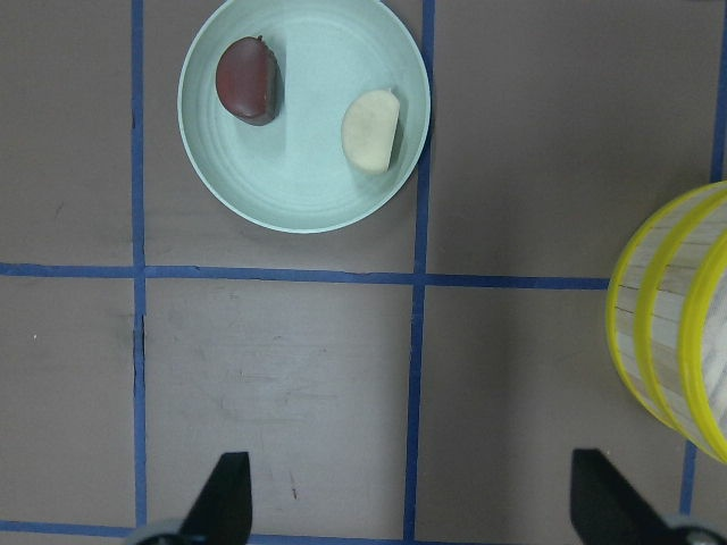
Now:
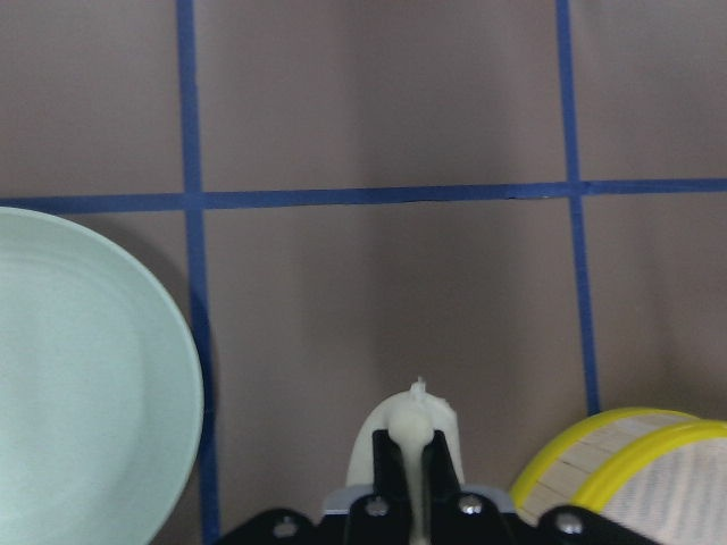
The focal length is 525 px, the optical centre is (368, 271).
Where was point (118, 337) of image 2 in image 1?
[377, 73]
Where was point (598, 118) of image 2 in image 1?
out of view
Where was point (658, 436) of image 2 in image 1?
out of view
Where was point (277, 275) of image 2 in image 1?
[483, 42]
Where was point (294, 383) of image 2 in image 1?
[486, 120]
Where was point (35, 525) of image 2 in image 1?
[321, 184]
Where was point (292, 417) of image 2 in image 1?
[482, 143]
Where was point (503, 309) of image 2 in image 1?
[654, 85]
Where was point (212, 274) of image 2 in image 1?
[439, 37]
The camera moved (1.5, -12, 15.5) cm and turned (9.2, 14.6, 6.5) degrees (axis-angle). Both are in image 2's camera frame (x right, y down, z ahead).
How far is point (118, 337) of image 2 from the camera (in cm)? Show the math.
Same point in image 1: (377, 73)
Lens distortion: small
Corrected for the turn = (377, 73) rotated by (-9.2, -14.6, -6.5) degrees = (226, 168)
Shift in y = 168 − 337 = -169 px
Pixels from centre = 168 − 271 = -103 px
Depth = (focal length × move down − pixels from centre × move ahead) ÷ shift = (525 × (-12) − (-103) × 15.5) ÷ (-169) = (-6300 − (-1596.5)) ÷ (-169) = -4703.5 ÷ (-169) = 27.8 cm
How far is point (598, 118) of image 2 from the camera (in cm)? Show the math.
Same point in image 1: out of view, so can't triangulate
Depth by eye ≈ 36.1 cm
